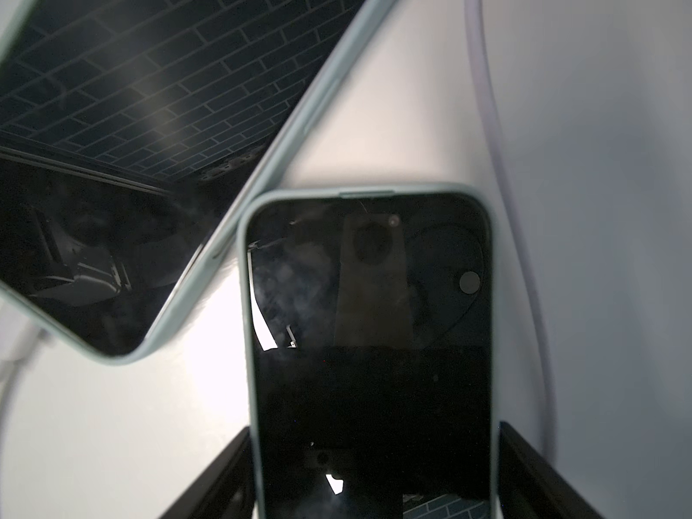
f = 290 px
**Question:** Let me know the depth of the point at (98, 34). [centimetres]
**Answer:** Its depth is about 8.0 cm.

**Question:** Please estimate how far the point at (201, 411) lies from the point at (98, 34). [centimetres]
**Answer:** Looks like 10.1 cm.

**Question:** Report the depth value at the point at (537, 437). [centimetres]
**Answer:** 9.2 cm or so.

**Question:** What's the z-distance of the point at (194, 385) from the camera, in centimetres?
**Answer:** About 9.6 cm from the camera.

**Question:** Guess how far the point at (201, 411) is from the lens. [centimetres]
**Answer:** Roughly 9.6 cm from the viewpoint.

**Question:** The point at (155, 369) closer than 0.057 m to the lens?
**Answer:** No

